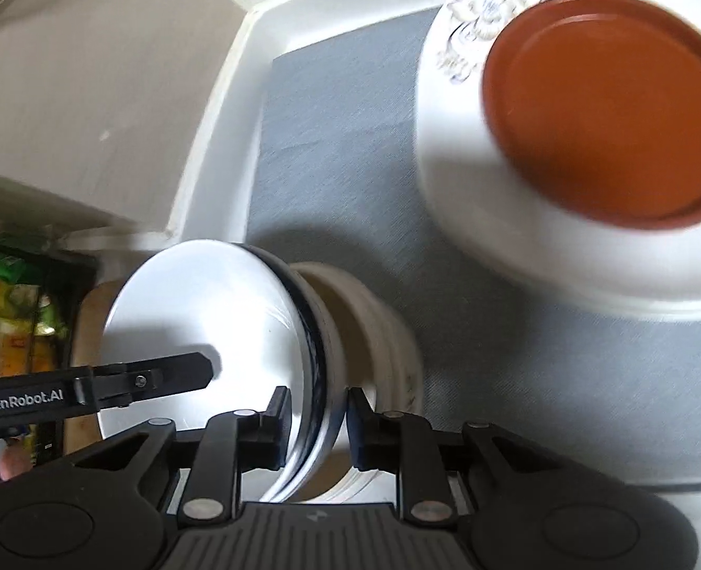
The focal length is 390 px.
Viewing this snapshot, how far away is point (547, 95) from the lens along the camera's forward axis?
17.9 centimetres

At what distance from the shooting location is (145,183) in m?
0.260

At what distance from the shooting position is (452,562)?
4.3cm

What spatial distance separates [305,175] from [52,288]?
1.364 ft

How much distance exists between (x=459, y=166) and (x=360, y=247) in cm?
7.7

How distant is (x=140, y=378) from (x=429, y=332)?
5.68 inches

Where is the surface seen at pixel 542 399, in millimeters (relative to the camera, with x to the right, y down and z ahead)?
(91, 53, 162)

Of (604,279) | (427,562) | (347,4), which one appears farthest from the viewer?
(347,4)

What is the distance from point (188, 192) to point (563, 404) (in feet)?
0.954

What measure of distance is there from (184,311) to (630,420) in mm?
219

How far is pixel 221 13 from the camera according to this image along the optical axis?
0.287m

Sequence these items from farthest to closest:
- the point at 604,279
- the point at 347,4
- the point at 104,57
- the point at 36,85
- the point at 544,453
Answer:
the point at 347,4
the point at 104,57
the point at 36,85
the point at 604,279
the point at 544,453

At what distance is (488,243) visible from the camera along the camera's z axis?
6.87 inches

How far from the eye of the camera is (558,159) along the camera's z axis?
172 millimetres

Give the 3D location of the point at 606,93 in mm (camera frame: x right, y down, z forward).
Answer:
(141, -105, 159)

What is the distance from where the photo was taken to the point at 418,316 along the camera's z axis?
0.678 feet

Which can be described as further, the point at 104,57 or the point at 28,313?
the point at 28,313

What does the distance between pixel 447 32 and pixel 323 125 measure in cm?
11.4

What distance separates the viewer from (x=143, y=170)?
0.841 feet

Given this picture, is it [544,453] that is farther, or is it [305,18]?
[305,18]

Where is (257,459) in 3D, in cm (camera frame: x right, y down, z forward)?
(-2.3, 4.5, 9.1)

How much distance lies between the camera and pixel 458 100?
0.672 ft

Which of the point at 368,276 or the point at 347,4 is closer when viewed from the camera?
the point at 368,276
